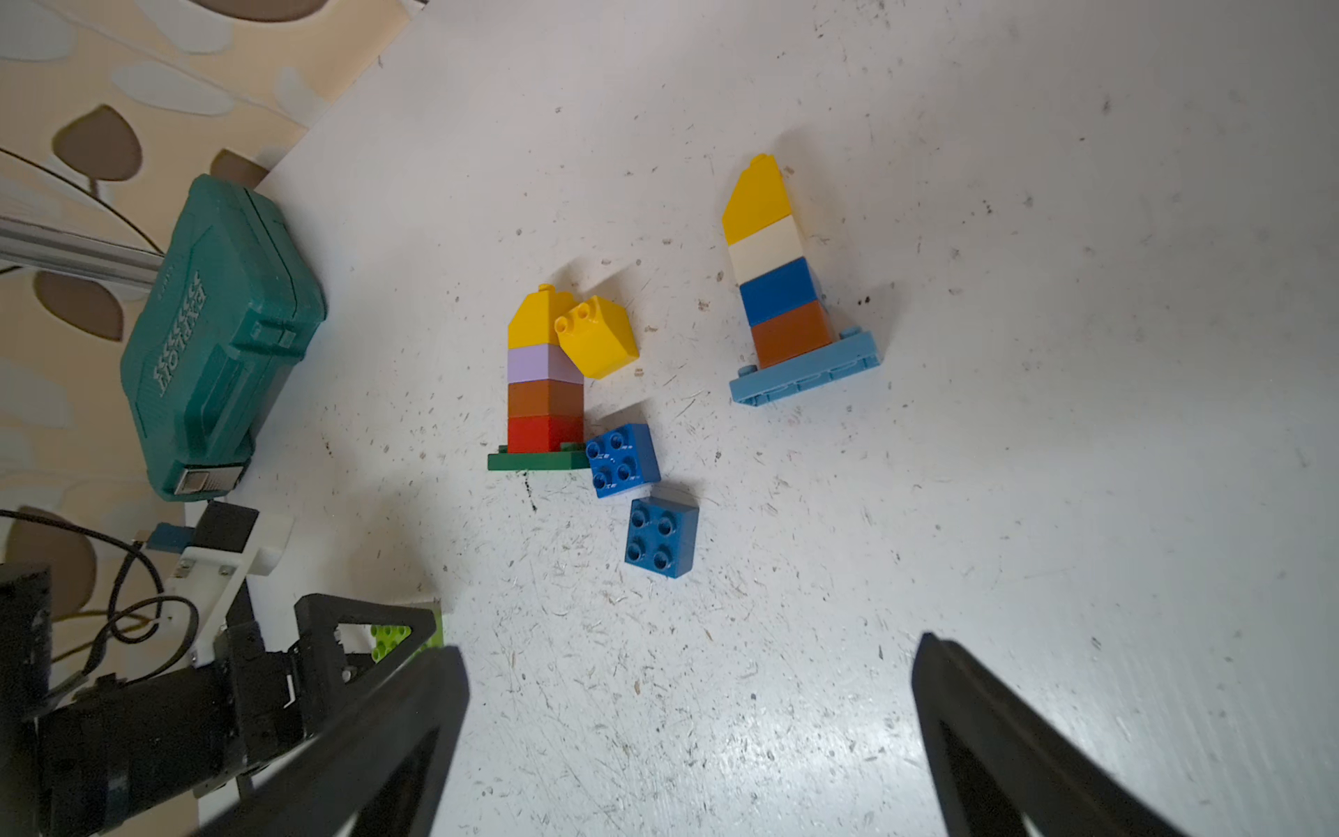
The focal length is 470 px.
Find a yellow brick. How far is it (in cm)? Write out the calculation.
Location: (597, 341)
Edge pixels: (567, 354), (628, 320)
Size in pixels = √((628 − 567)² + (354 − 320)²) = 70 px
Actual size ≈ 3.9 cm
Depth = focal length × actual size ÷ size in pixels = 470 × 3.9 ÷ 70 = 26.2 cm
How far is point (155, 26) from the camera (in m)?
0.377
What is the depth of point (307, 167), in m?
0.471
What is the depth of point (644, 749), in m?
0.258
